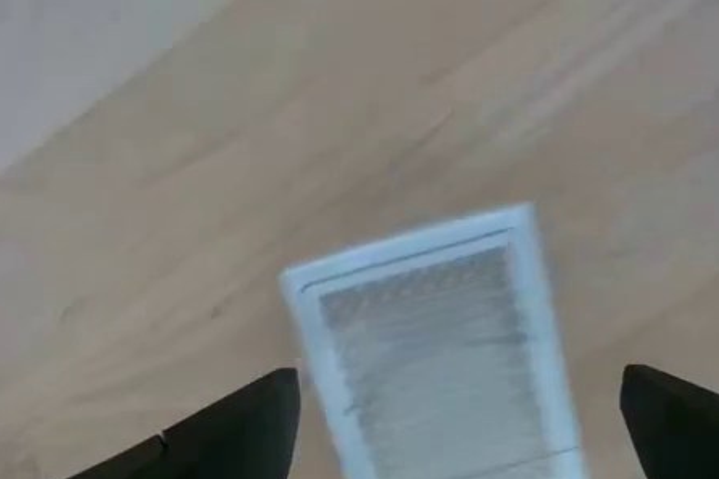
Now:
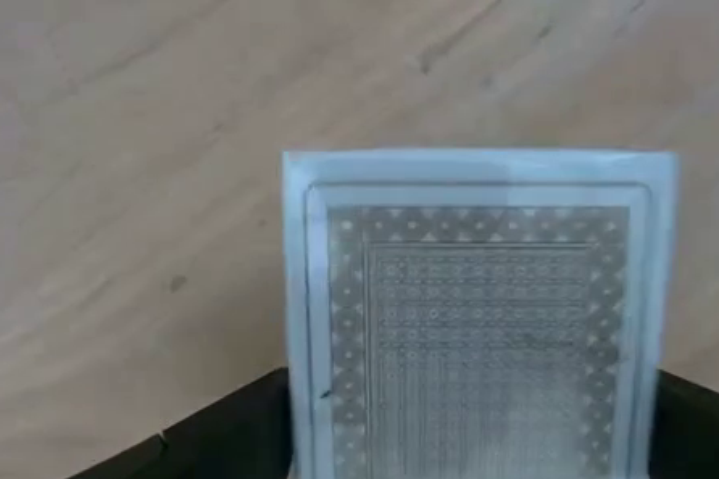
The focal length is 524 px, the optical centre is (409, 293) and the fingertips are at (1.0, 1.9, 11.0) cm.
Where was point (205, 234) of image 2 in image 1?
[239, 278]
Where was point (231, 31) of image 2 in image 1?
[263, 141]
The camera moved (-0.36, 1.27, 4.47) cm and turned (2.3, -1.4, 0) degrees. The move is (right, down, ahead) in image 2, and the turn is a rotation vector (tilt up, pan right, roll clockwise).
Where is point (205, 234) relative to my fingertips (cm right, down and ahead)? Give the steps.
Same point in image 1: (239, 278)
Lens distortion: small
Without the rotation = (239, 278) rotated by (-2.3, 1.4, 0) degrees = (253, 299)
Parallax in y = 299 - 234 = 65 px
Pixels from centre = 299 - 293 = 6 px
Depth = (focal length · move down - pixels from centre · move ahead) / parallax = (524 · 1.27 - 6 · 4.47) / 65 = (665.48 - 26.82) / 65 = 638.66 / 65 = 9.8 cm
Right of the camera = (x - centre x) · depth / focal length = (205 - 409) · 9.8 / 524 = -3.8 cm
Down from the camera = (y - centre y) · depth / focal length = (234 - 293) · 9.8 / 524 = -1.1 cm
Offset = (right, down, depth) - fingertips = (-3.8, -1.1, 9.8) - (1.0, 1.9, 11.0) = (-4.8, -3.0, -1.2) cm
Would the fingertips close on that exact spot? no
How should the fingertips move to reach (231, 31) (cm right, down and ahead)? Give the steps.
Same point in image 1: (263, 141)
Lens distortion: small
Without the rotation = (263, 141) rotated by (-2.3, 1.4, 0) degrees = (278, 164)
Parallax in y = 164 - 31 = 133 px
Pixels from centre = 164 - 293 = -129 px
Depth = (focal length · move down - pixels from centre · move ahead) / parallax = (524 · 1.27 - (-129) · 4.47) / 133 = (665.48 - (-576.63)) / 133 = 1242.11 / 133 = 9.3 cm
Right of the camera = (x - centre x) · depth / focal length = (231 - 409) · 9.3 / 524 = -3.2 cm
Down from the camera = (y - centre y) · depth / focal length = (31 - 293) · 9.3 / 524 = -4.7 cm
Offset = (right, down, depth) - fingertips = (-3.2, -4.7, 9.3) - (1.0, 1.9, 11.0) = (-4.2, -6.6, -1.7) cm
Would the fingertips close on that exact spot? no
